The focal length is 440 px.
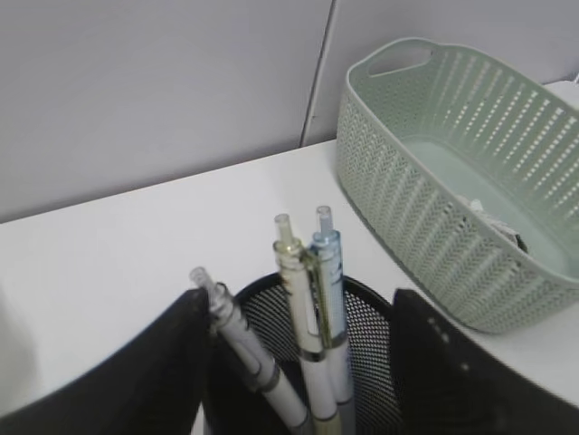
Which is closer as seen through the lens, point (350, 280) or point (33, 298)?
point (350, 280)

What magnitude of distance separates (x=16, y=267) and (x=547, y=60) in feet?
1.771

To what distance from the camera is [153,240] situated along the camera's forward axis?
0.297 meters

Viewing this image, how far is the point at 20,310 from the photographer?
0.834 ft

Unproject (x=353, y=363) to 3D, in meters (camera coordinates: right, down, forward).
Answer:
(0.028, 0.072, 0.199)

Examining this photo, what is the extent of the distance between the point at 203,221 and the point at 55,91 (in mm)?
121

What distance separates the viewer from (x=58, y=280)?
0.269 meters

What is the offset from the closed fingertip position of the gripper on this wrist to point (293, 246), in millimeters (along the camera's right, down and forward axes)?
(-1, -19, 41)

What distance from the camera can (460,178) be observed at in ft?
1.276

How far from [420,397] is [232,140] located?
0.282 meters

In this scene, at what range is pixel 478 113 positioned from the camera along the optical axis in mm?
380

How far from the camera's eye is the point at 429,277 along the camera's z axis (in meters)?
0.290

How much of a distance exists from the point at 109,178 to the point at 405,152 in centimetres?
20.3

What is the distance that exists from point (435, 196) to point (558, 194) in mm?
153

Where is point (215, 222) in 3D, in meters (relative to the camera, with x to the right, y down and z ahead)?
(-0.052, 0.014, 0.315)

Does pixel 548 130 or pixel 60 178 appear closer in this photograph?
pixel 60 178

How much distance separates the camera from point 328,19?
31.5cm

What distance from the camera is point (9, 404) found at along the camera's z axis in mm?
222

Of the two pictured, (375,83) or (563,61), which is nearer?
(375,83)

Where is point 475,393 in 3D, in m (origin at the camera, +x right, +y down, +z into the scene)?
(0.030, 0.030, 0.072)

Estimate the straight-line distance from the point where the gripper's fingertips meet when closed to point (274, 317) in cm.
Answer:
6.6

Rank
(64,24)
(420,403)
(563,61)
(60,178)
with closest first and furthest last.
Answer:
(420,403) → (64,24) → (60,178) → (563,61)

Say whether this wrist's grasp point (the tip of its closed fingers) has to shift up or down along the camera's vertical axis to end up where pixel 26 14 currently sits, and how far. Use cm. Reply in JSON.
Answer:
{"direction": "up", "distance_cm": 12.7}

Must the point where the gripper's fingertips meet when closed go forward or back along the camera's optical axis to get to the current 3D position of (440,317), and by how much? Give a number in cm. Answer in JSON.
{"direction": "back", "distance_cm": 2.0}

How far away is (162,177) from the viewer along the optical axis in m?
0.339

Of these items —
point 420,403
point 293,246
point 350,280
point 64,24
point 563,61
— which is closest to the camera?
point 420,403
